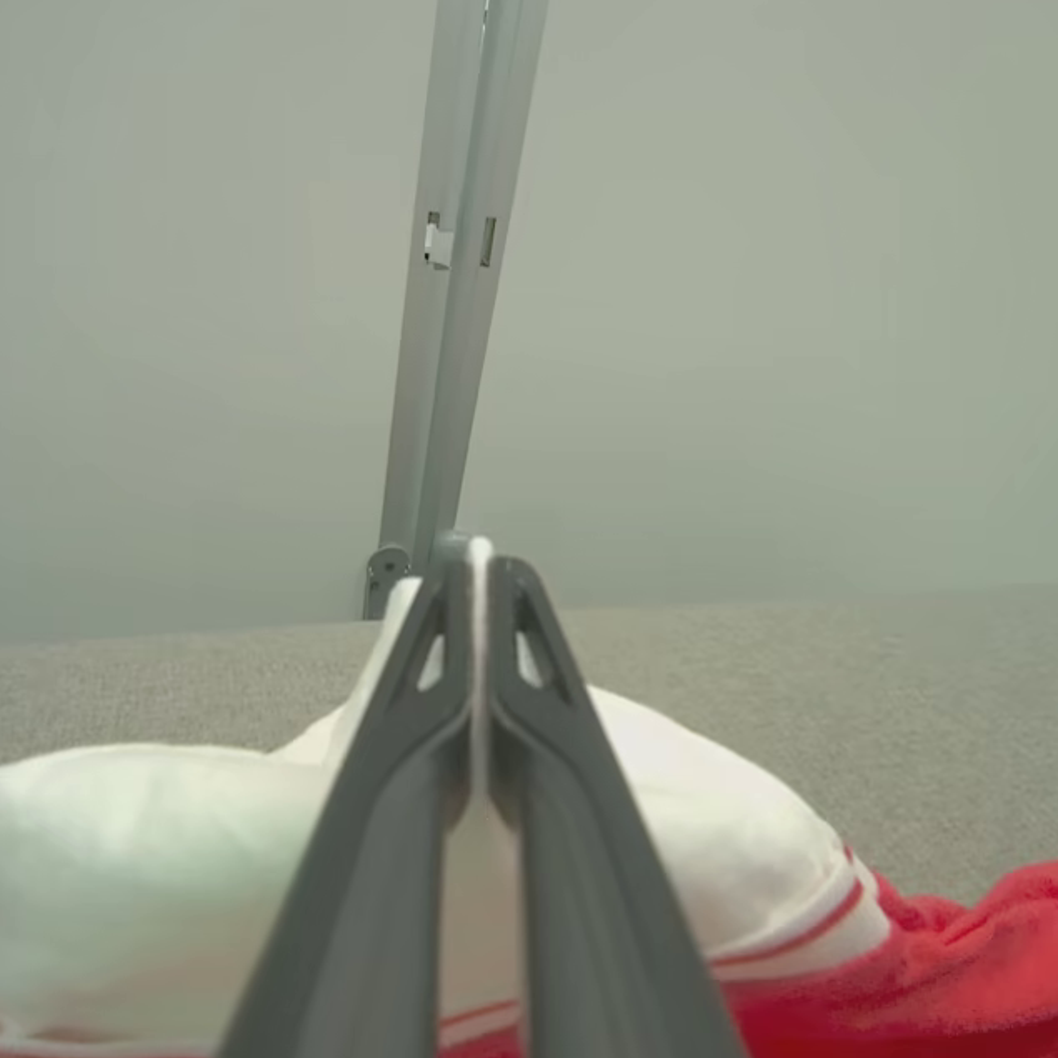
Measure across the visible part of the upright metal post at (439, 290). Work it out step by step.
Physical size ≈ 6.9 cm
Opposite edges: (406, 286), (496, 297)
Size in the image = √((496 - 406)² + (297 - 286)²) = 91 px
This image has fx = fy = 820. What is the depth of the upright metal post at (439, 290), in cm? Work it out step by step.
Distance = focal length · physical size / size in the image = 820 · 6.9 / 91 = 62.2 cm
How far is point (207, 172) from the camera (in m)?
0.50
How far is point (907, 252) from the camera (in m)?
0.69
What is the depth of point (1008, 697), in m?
0.38
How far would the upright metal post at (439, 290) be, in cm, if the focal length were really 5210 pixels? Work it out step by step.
Distance = focal length · physical size / size in the image = 5210 · 6.9 / 91 = 395.0 cm
